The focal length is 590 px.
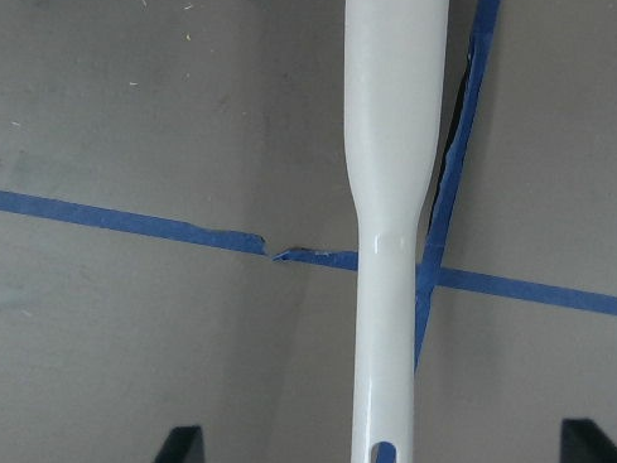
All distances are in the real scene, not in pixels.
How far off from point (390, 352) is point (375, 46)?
0.116 meters

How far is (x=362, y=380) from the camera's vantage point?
8.80 inches

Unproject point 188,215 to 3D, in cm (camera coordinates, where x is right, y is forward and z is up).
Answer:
(-5.9, 29.0, 0.8)

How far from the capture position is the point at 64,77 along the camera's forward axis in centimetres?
27.6

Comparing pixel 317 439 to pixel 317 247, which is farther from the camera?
pixel 317 439

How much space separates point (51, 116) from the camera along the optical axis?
0.281 meters

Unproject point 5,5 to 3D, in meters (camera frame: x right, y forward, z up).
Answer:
(-0.137, 0.270, 0.103)

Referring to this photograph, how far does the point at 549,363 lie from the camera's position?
0.302m

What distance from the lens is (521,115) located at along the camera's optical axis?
272 millimetres

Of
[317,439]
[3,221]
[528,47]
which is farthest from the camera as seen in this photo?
[317,439]

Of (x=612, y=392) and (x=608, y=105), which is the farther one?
(x=612, y=392)

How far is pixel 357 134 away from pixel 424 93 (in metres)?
0.030

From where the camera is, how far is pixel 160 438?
31.9cm

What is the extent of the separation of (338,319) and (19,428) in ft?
0.595

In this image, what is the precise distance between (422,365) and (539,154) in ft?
0.399

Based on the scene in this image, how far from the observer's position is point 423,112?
0.222m

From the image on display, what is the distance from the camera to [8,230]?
29.4cm

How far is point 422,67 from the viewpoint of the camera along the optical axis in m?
0.218

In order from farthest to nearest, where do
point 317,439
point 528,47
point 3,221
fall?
point 317,439
point 3,221
point 528,47

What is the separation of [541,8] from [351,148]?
11.7cm

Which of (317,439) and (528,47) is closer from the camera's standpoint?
(528,47)

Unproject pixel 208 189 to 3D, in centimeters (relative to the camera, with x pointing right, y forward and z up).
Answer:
(-4.8, 28.6, 2.0)

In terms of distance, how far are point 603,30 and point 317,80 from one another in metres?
0.134
